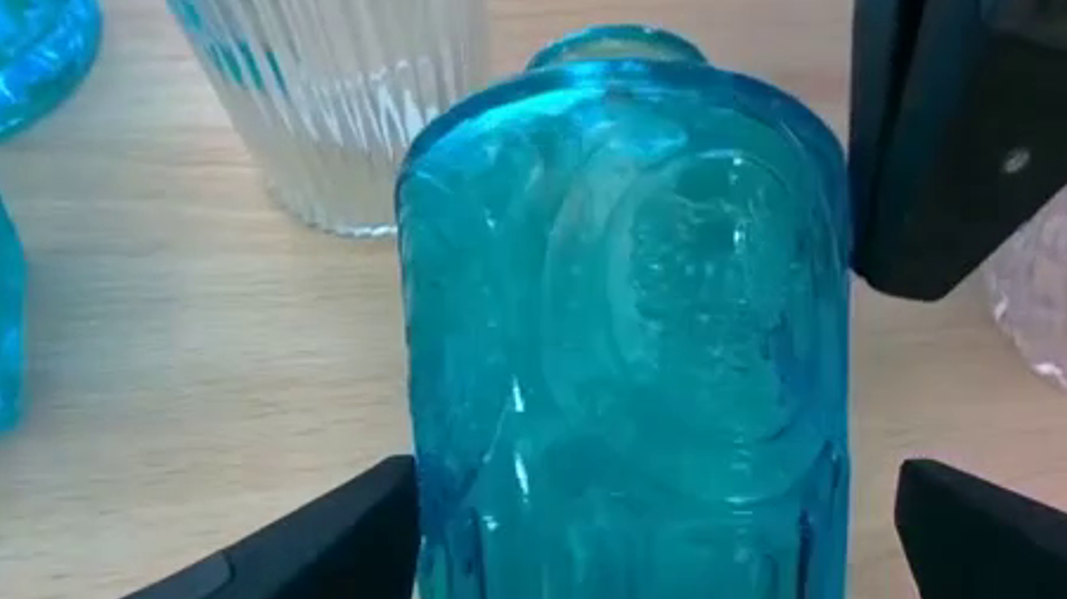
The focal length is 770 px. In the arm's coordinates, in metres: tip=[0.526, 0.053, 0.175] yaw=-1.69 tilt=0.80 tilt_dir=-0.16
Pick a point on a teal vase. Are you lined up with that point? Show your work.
Teal vase: at (625, 394)
Where the gripper would land if lowered vertically: (659, 487)
Offset right in the picture: about -0.007 m
Offset up in the picture: about 0.002 m
Picture right, in the arm's axes = (cos(yaw), sin(yaw)) = (cos(-1.69), sin(-1.69)) = (-0.119, -0.993)
Picture up, in the arm's axes = (-sin(yaw), cos(yaw)) = (0.993, -0.119)
Move = offset right * picture right + offset up * picture up = -0.007 * (-0.119, -0.993) + 0.002 * (0.993, -0.119) = (0.003, 0.007) m
New position = tip + move = (0.526, 0.053) + (0.003, 0.007) = (0.529, 0.060) m
Distance to move = sqrt(0.003^2 + 0.007^2) = 0.008 m
Lined up (within 0.02 m)? 0.008 < 0.02, so yes
